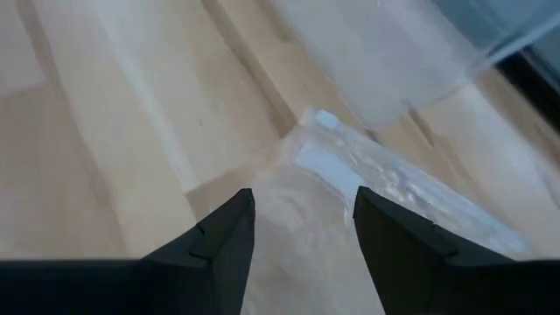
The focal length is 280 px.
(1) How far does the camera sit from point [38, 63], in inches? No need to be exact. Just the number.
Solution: 7
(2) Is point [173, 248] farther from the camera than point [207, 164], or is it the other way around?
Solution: point [207, 164]
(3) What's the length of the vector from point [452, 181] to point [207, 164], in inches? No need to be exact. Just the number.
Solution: 6
